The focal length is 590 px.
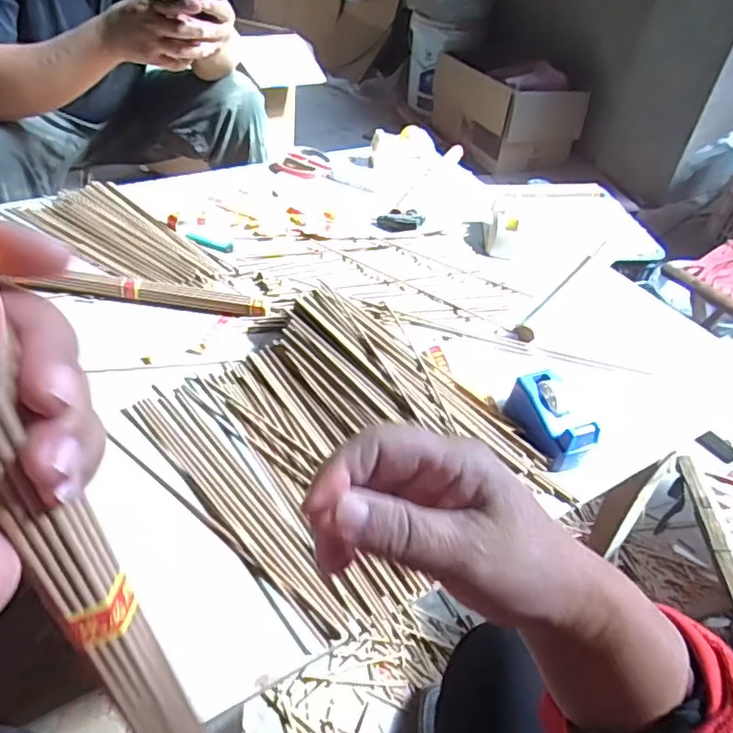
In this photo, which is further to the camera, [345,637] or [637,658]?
[345,637]

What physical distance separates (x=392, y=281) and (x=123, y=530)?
0.463m

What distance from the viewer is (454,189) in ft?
3.402

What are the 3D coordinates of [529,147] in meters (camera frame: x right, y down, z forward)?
(0.557, -0.748, 2.027)

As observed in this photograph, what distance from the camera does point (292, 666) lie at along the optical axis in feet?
1.429

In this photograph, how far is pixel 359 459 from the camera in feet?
0.746

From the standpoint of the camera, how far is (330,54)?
99.48 inches

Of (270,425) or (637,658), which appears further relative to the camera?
(270,425)

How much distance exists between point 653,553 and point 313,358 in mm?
755

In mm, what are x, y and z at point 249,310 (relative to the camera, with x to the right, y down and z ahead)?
(-142, -68, 722)

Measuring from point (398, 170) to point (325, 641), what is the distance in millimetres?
814

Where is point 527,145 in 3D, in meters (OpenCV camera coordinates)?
(0.547, -0.750, 2.019)

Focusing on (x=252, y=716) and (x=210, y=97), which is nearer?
(x=252, y=716)

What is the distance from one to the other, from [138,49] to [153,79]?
0.345 m

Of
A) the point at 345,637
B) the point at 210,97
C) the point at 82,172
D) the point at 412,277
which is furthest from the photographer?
the point at 82,172

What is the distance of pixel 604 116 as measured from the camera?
6.837 ft

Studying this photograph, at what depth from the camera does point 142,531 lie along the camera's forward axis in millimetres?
503

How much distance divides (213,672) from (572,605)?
30.5 centimetres

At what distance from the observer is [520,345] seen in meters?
0.735

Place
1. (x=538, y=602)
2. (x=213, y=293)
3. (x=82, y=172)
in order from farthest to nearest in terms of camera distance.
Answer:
(x=82, y=172)
(x=213, y=293)
(x=538, y=602)

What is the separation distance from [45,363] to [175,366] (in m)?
0.516

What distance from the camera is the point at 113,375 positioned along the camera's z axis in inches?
24.76

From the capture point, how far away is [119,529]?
1.641 feet
